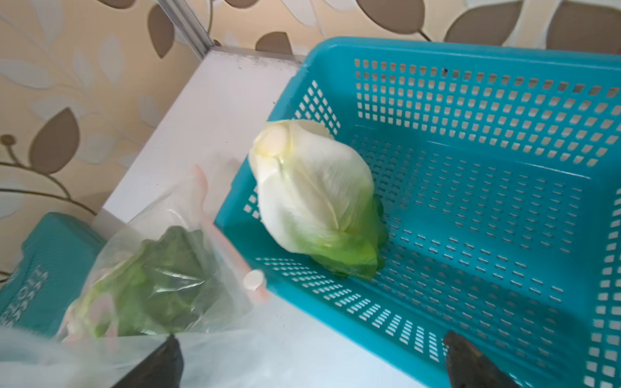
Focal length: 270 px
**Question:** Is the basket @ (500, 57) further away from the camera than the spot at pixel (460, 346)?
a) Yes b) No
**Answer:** a)

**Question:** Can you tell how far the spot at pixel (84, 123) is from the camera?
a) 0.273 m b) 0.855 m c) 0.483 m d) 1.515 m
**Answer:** c)

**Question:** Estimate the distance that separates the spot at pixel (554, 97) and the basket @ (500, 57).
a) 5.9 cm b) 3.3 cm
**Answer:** a)

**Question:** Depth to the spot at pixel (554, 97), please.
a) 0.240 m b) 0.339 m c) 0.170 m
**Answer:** a)

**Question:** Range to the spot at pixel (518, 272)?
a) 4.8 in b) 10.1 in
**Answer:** b)

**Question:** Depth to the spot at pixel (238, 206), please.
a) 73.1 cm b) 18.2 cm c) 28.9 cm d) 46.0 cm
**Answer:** c)

